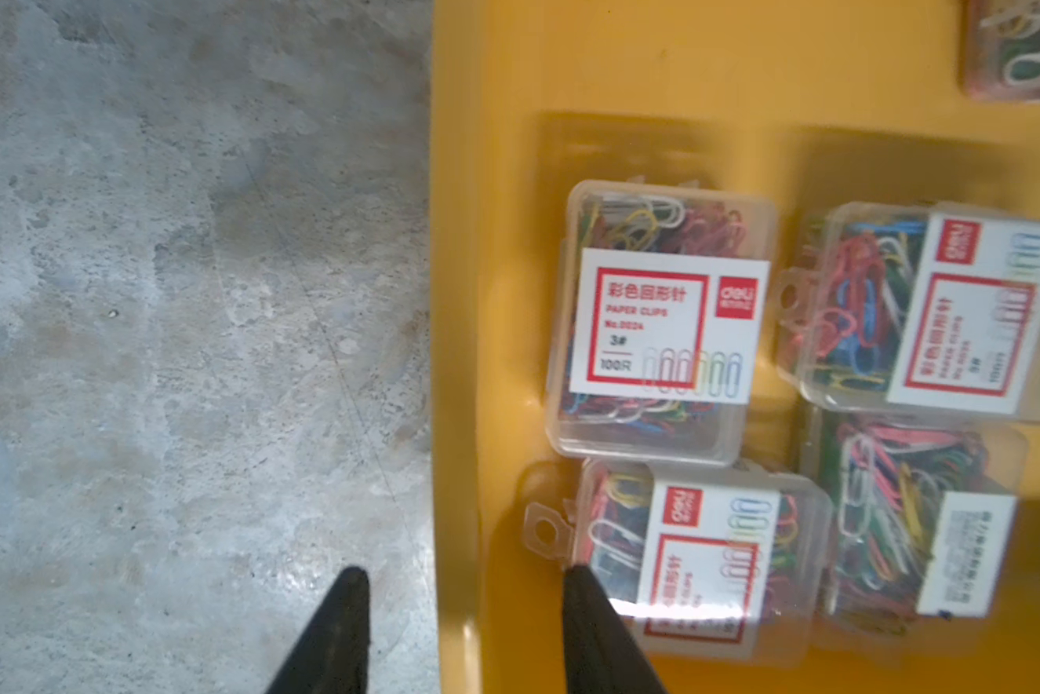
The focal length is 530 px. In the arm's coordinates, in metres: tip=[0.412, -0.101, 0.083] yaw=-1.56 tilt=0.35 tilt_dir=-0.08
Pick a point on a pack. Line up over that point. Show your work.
Pack: pixel (698, 564)
Where the gripper would land: (464, 586)
Gap right in the image ≈ 0.066 m
Gap up in the image ≈ -0.028 m (measured parallel to the ground, though from here the point appears above the landing spot)
Image right, in the arm's axes = (cos(yaw), sin(yaw)) = (cos(-1.56), sin(-1.56)) = (0.011, -1.000)
Image up, in the arm's axes = (-sin(yaw), cos(yaw)) = (1.000, 0.011)
Move = gap right × image right + gap up × image up = 0.066 × (0.011, -1.000) + (-0.028) × (1.000, 0.011) = (-0.027, -0.066) m
Target = tip + move = (0.412, -0.101) + (-0.027, -0.066) = (0.385, -0.167) m
Distance to move = √((-0.027)² + (-0.066)²) = 0.071 m
Lined up already (within 0.02 m)? 0.071 ≥ 0.02, so no
